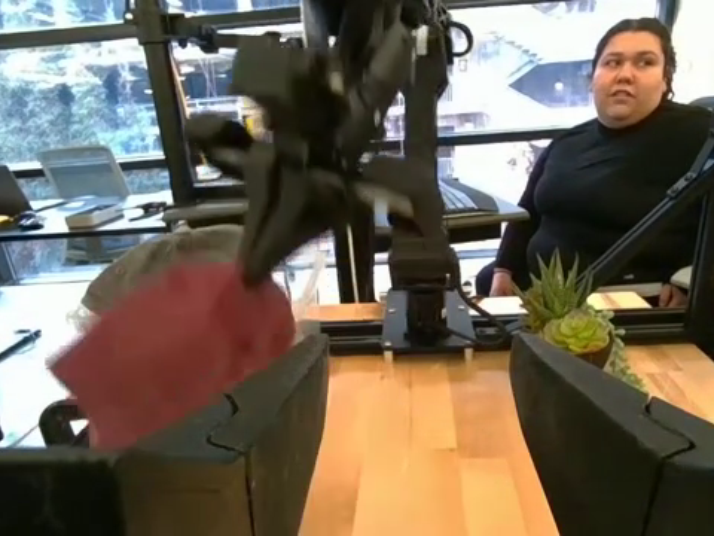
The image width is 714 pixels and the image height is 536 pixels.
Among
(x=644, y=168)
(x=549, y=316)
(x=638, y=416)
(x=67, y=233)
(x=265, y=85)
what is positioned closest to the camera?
(x=638, y=416)

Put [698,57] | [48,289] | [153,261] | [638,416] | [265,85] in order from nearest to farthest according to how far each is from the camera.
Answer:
1. [638,416]
2. [265,85]
3. [153,261]
4. [698,57]
5. [48,289]

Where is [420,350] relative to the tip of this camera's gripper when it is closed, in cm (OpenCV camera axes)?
(6.9, 8.9, 52.4)

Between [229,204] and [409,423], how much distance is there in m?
0.664

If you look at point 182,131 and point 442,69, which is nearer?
point 442,69

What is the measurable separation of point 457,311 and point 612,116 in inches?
28.06

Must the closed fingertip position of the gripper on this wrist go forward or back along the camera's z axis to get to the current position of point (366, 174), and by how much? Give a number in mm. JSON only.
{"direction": "forward", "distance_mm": 193}

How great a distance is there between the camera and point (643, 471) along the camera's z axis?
6.0cm

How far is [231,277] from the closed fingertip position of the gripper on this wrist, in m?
0.225

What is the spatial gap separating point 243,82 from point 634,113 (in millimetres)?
1060

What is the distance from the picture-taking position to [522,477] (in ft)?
1.404

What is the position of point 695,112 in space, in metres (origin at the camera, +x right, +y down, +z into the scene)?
(0.736, -0.338, 1.009)

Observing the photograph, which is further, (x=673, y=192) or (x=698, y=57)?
(x=698, y=57)

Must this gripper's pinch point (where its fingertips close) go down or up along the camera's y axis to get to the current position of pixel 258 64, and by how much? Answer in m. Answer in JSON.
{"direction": "up", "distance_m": 0.137}

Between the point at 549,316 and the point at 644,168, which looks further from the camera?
the point at 644,168

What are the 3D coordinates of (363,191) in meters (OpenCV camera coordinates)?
(0.005, -0.048, 0.307)

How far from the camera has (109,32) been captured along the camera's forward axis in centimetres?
314.1

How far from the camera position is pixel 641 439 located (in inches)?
2.38

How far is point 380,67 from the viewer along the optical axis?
327 millimetres

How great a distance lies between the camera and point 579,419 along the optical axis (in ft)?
0.246

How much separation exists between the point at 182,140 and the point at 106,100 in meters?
2.679

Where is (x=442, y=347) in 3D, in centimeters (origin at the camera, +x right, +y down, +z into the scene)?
(11.3, 10.5, 62.8)

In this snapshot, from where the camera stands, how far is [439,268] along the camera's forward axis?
1.996 feet

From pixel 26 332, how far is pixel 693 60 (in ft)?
13.248

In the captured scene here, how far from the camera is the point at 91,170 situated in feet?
9.913

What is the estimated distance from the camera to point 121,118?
3.281m

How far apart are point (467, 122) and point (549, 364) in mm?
3262
